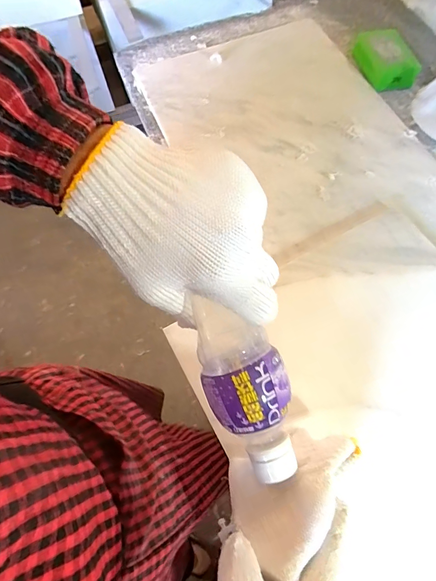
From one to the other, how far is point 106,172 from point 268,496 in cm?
23.9

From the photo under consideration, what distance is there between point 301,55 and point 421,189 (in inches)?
11.43

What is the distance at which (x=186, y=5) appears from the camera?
3.992ft

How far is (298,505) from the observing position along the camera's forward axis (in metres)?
0.23

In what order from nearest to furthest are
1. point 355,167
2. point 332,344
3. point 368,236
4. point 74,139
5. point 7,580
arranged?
point 7,580, point 74,139, point 332,344, point 368,236, point 355,167

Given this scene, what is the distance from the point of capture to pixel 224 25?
571mm

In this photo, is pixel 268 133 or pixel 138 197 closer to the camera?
pixel 138 197

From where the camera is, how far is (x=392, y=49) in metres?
0.50

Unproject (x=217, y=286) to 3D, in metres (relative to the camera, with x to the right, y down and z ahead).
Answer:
(0.000, -0.002, 0.195)

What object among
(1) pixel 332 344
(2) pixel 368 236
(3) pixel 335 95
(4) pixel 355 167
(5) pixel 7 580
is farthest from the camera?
(3) pixel 335 95

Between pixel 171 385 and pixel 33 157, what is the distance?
1.04 meters

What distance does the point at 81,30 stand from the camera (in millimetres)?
1112

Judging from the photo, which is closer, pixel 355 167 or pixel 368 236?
pixel 368 236

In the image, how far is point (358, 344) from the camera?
353 millimetres

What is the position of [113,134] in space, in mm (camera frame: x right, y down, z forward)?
(-56, -83, 188)

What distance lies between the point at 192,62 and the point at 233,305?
19.29 inches

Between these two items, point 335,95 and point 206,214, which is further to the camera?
point 335,95

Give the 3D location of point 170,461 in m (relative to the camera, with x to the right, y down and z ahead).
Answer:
(-0.054, 0.194, 0.402)

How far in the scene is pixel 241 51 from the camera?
21.70 inches

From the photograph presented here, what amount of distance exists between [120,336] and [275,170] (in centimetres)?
93.3

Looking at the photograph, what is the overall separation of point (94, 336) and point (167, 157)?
1143 millimetres

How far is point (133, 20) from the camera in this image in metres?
1.20

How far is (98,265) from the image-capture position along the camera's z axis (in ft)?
4.40
